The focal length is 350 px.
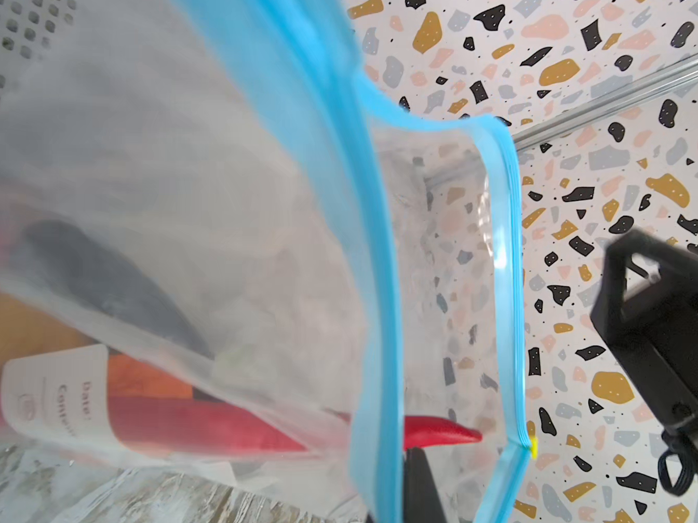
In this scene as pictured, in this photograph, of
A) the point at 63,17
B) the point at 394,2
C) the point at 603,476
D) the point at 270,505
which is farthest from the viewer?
the point at 603,476

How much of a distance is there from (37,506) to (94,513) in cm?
3.5

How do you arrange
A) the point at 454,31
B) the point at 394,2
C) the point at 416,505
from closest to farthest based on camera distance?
the point at 416,505
the point at 394,2
the point at 454,31

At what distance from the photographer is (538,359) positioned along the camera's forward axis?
656 millimetres

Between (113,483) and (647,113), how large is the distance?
0.899 meters

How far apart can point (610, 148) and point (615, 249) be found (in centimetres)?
64.3

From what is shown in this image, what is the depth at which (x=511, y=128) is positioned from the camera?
0.705m

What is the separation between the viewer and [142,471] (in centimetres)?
31.0

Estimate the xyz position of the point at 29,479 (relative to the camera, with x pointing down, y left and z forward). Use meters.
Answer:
(0.137, 0.211, 0.267)

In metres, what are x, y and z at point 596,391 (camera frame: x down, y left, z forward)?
(0.228, -0.463, 0.584)

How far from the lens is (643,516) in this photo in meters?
0.512

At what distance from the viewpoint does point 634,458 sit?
53.1cm

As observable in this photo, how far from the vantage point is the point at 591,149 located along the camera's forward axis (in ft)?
2.112

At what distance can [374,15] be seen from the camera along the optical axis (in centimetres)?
49.2

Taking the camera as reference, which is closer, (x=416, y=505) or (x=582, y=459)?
(x=416, y=505)

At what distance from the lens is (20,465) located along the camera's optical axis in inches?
10.46

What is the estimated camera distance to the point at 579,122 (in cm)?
64.9

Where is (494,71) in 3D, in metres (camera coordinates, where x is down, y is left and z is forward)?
(-0.301, -0.249, 0.571)

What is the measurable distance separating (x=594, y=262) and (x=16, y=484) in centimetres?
78.9

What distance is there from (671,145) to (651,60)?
0.143 m

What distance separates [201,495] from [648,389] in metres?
0.365

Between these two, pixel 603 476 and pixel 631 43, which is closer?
pixel 631 43
